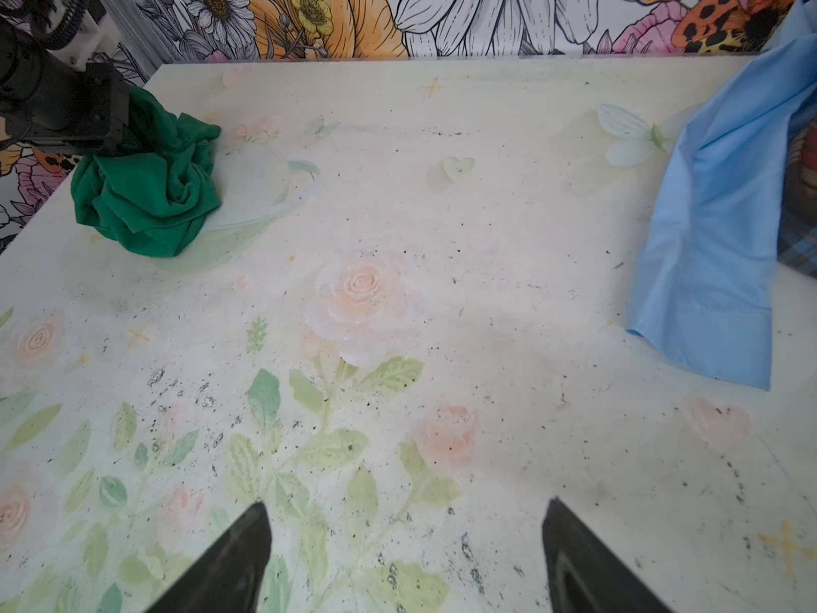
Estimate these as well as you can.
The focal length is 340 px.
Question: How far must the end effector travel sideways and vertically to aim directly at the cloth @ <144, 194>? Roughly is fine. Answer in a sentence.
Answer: The move is 270 millimeters left and 37 millimeters up.

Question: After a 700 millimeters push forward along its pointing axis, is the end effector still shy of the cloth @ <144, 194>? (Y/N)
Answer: N

